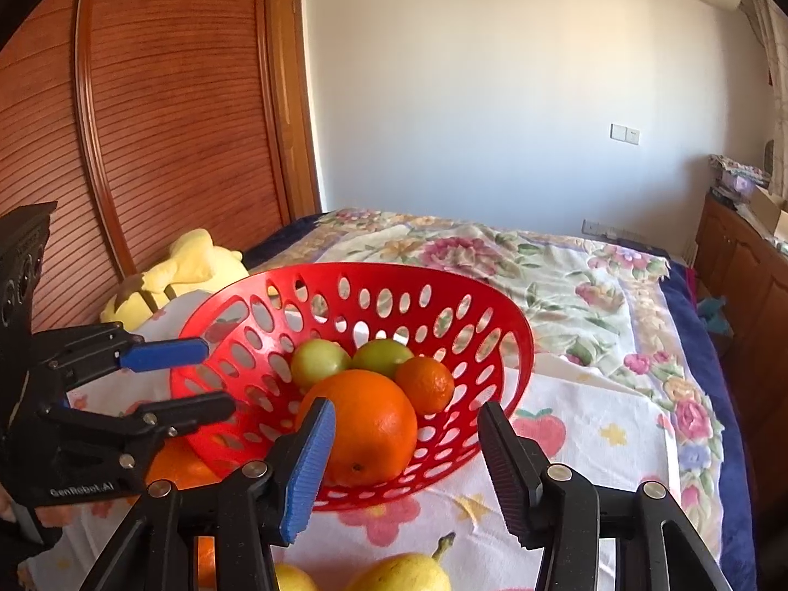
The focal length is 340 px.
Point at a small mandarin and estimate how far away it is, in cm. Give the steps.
Pixel: (426, 386)
Edge pixels: (409, 358), (444, 409)
Apparent size = sqrt((444 - 409)**2 + (409 - 358)**2) = 62 px
Actual size ~ 4.6 cm
Depth = focal length * actual size / apparent size = 340 * 4.6 / 62 = 25.2 cm
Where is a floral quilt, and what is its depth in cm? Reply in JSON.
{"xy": [524, 267], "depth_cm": 102.3}
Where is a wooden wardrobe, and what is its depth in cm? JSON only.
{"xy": [140, 147], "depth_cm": 60.4}
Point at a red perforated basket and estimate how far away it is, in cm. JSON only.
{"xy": [491, 306], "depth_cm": 24.9}
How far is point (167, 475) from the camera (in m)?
0.153
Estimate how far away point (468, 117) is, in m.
1.655
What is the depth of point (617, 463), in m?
0.218
